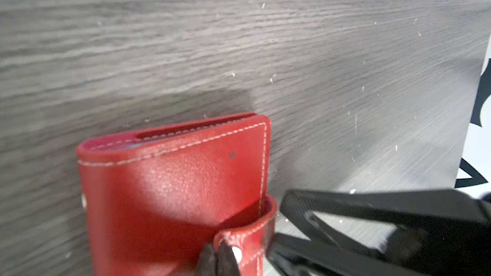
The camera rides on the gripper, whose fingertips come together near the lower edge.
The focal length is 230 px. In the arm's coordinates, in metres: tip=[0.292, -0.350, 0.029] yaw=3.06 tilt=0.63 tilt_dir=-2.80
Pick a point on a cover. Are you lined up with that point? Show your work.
Cover: pixel (172, 188)
Going straight down, the gripper lands at: (190, 241)
Gap right in the image ≈ -0.016 m
Gap up in the image ≈ 0.037 m
Image right, in the arm's axes = (cos(yaw), sin(yaw)) = (cos(3.06), sin(3.06)) = (-0.997, 0.082)
Image up, in the arm's axes = (-sin(yaw), cos(yaw)) = (-0.082, -0.997)
Move = gap right × image right + gap up × image up = -0.016 × (-0.997, 0.082) + 0.037 × (-0.082, -0.997) = (0.013, -0.038) m
Target = tip + move = (0.292, -0.350) + (0.013, -0.038) = (0.305, -0.388) m
Distance to move = √(0.013² + (-0.038)²) = 0.040 m
Lined up (within 0.02 m)? 0.040 ≥ 0.02, so no
